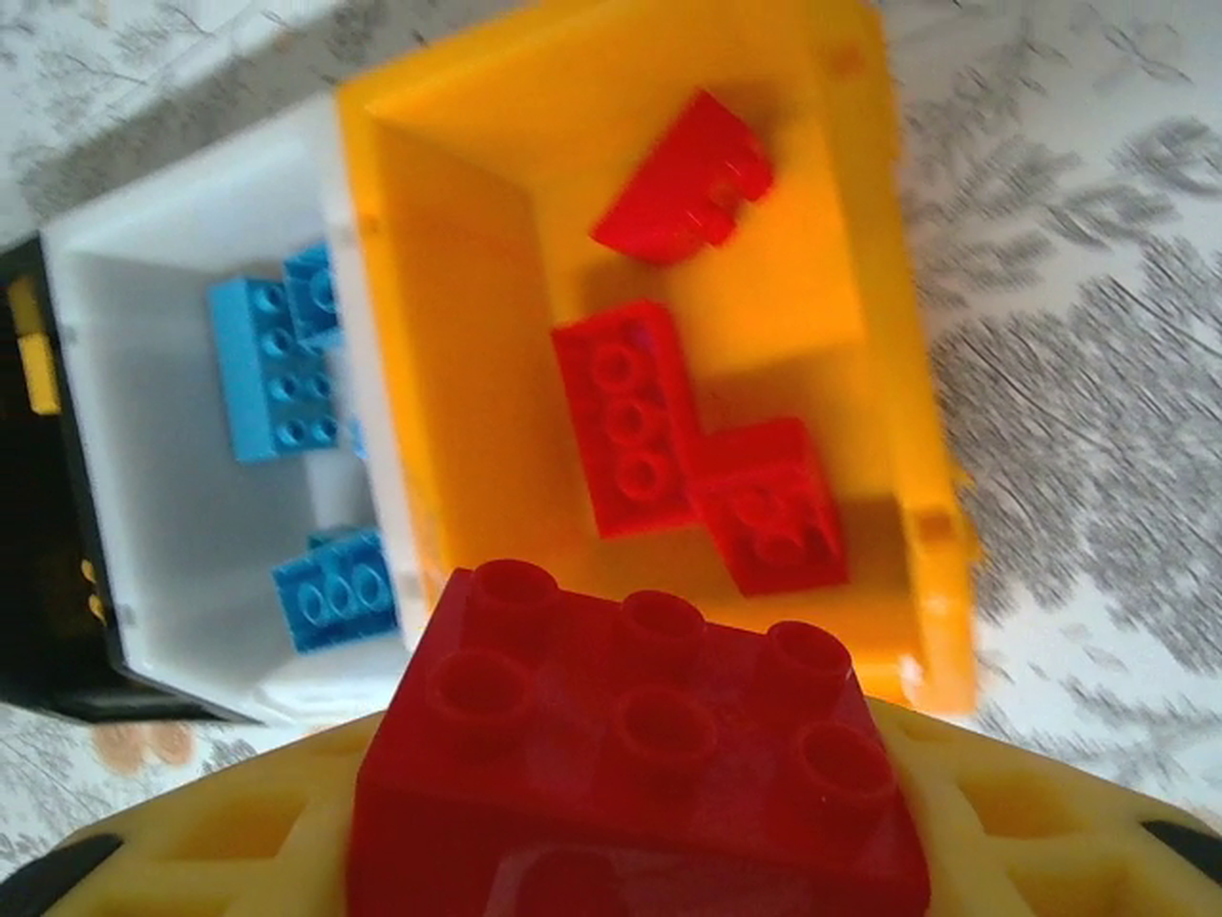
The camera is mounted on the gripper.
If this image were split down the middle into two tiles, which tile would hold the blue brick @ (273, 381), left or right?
left
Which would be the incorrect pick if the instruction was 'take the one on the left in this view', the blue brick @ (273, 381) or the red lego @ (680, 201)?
the red lego
